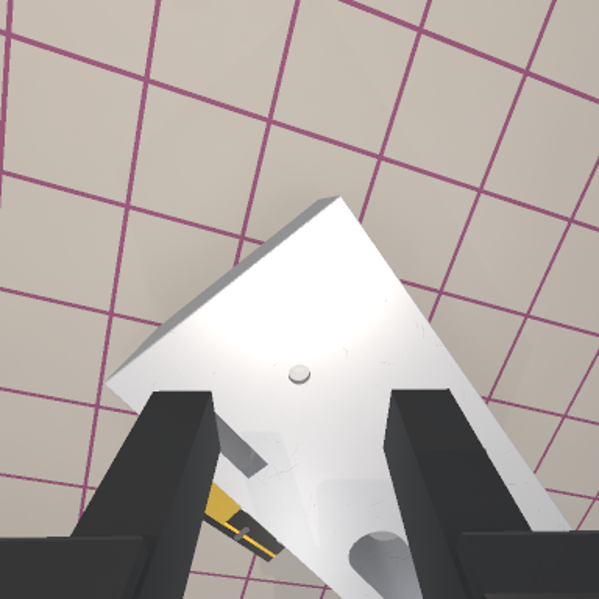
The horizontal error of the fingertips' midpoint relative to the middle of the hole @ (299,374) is 11 mm.
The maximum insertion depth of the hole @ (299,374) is 3 mm.
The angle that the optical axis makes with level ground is 74 deg.
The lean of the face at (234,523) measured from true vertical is 90 deg.
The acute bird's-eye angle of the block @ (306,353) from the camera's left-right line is 52 deg.
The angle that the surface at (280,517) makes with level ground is 0 deg.
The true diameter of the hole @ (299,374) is 9 mm.
